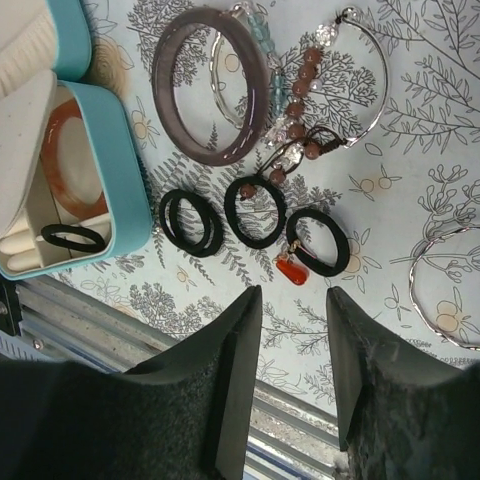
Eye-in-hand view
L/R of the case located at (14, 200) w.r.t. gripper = Left
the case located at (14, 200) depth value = 19.3 cm
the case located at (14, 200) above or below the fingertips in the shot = Above
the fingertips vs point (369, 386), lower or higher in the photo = Higher
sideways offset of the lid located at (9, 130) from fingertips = 16.8 cm to the left
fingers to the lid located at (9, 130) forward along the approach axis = 11.4 cm
